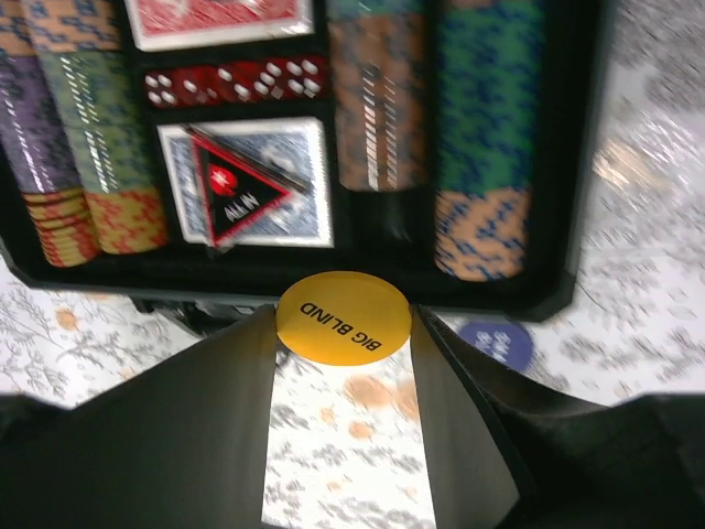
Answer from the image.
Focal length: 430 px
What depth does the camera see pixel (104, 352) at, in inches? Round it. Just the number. 14
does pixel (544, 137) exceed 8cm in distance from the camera yes
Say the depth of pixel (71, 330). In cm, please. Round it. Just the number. 35
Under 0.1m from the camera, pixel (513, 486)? yes
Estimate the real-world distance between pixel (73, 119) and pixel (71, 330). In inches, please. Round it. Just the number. 8
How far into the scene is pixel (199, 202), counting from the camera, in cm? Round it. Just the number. 24
